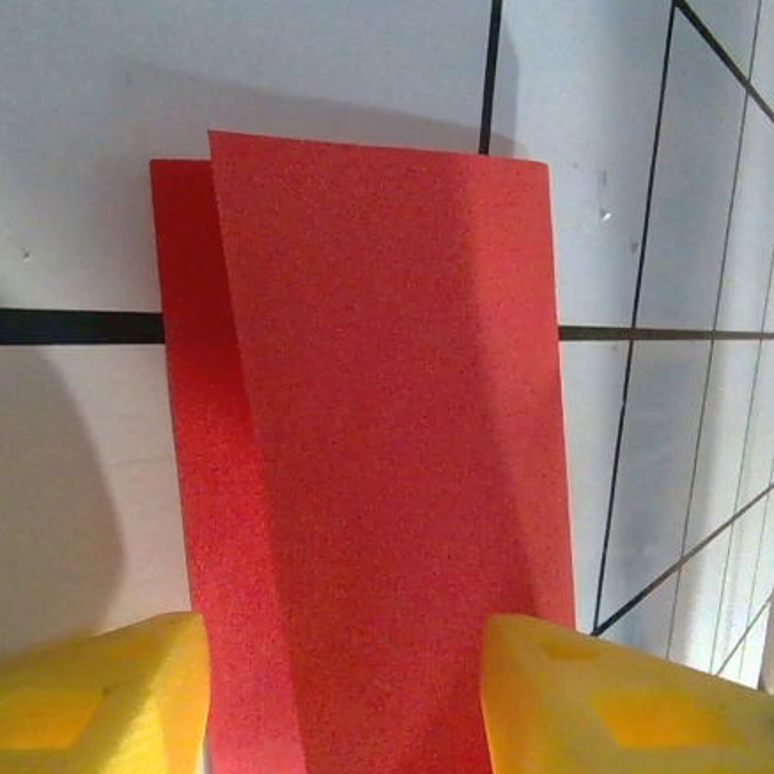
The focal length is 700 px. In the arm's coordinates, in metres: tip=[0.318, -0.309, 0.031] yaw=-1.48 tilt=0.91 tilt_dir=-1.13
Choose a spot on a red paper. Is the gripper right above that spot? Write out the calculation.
Red paper: pixel (367, 247)
Going straight down, the gripper lands at: (263, 611)
Error right in the picture ≈ 0.011 m
Error up in the picture ≈ 0.052 m
Picture right, in the arm's axes = (cos(yaw), sin(yaw)) = (cos(-1.48), sin(-1.48)) = (0.091, -0.996)
Picture up, in the arm's axes = (-sin(yaw), cos(yaw)) = (0.996, 0.091)
Move = error right · picture right + error up · picture up = 0.011 · (0.091, -0.996) + 0.052 · (0.996, 0.091) = (0.053, -0.006) m
Goal = tip + move = (0.318, -0.309) + (0.053, -0.006) = (0.371, -0.315) m
Length of the move = √(0.053² + (-0.006)²) = 0.053 m
Lined up (within 0.02 m)? 0.053 ≥ 0.02, so no
